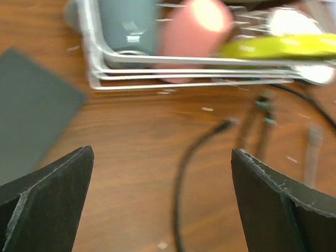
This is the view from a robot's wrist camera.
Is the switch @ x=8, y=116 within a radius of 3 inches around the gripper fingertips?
nope

